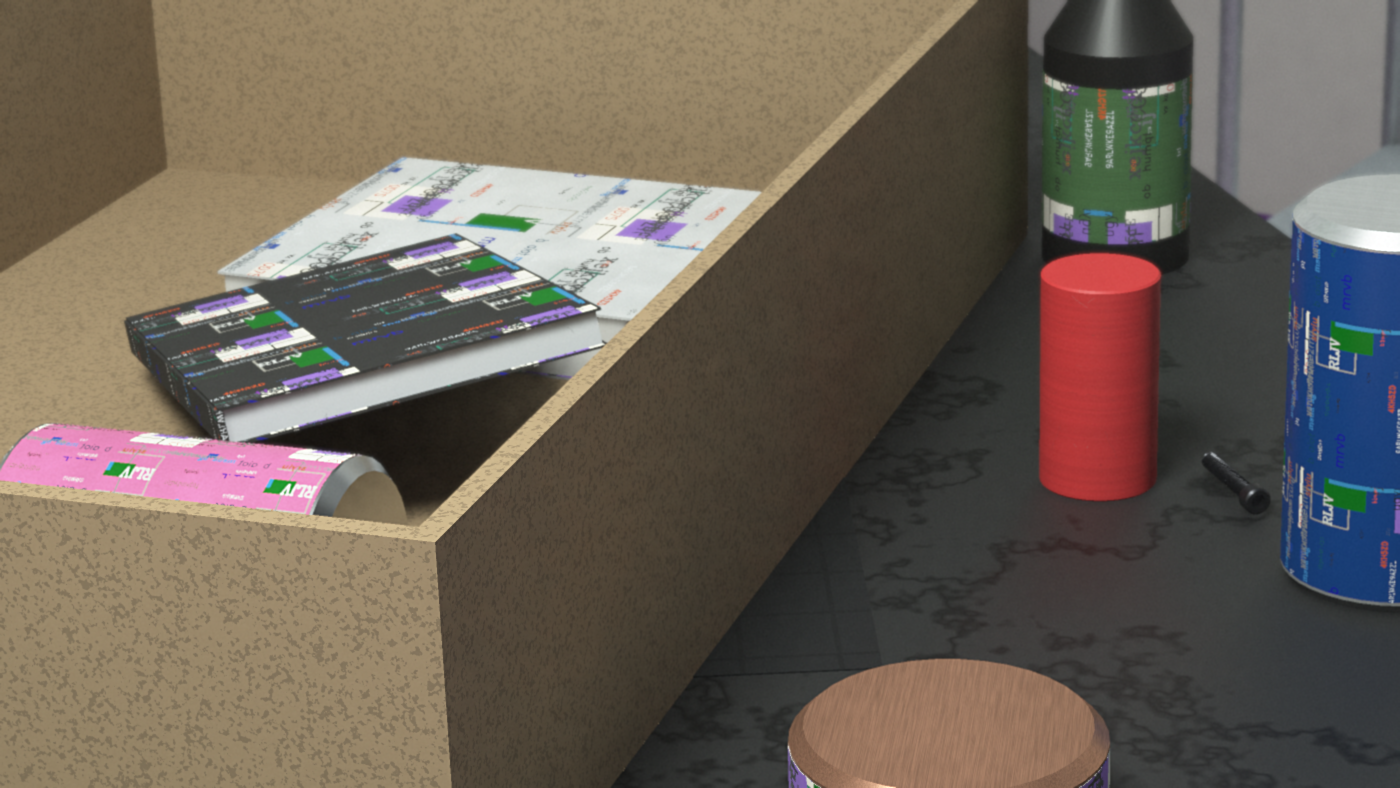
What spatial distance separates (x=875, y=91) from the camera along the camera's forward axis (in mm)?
1113

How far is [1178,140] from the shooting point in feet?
4.17

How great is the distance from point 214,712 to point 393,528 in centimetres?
7.4

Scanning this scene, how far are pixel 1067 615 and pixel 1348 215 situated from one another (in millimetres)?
149

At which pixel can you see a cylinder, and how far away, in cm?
(1099,376), 106.3 cm

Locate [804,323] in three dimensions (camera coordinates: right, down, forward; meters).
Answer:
(0.034, -0.023, 1.044)

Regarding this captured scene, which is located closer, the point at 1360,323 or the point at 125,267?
the point at 1360,323

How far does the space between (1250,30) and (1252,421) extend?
3164 millimetres

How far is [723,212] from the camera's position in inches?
50.51

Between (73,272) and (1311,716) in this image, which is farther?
(73,272)

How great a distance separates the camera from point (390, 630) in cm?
78.2

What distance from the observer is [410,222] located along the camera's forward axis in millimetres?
1284

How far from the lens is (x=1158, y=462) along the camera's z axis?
43.67 inches

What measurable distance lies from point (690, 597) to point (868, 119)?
0.700 ft

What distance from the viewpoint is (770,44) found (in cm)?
133.8

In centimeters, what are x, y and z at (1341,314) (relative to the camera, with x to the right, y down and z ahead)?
(19.0, -2.4, 96.3)

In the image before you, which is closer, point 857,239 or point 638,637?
point 638,637

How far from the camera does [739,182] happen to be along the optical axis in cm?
136.5
